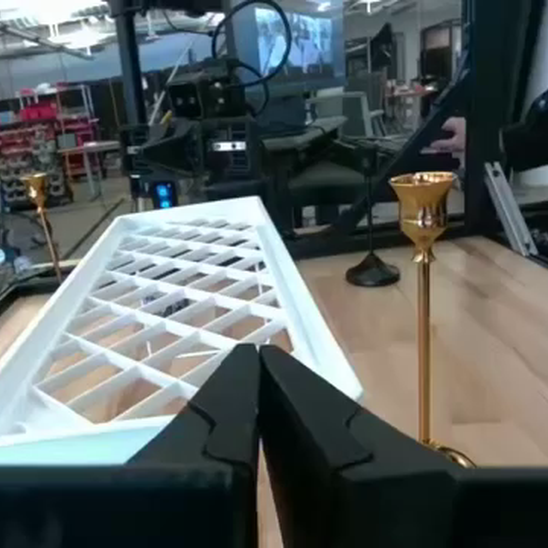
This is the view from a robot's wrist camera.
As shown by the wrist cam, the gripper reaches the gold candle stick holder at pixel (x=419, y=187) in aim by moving up.
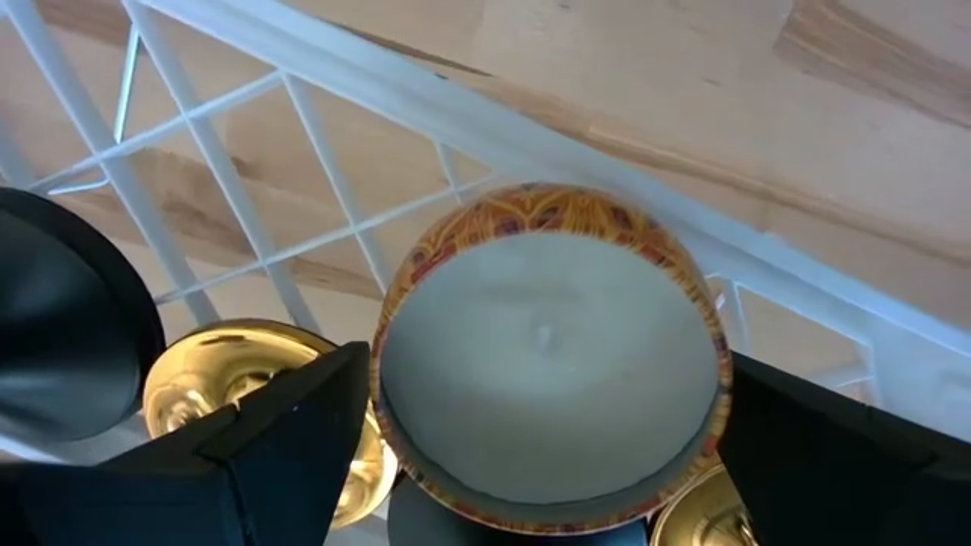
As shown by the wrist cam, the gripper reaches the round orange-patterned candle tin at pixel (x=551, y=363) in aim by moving up.
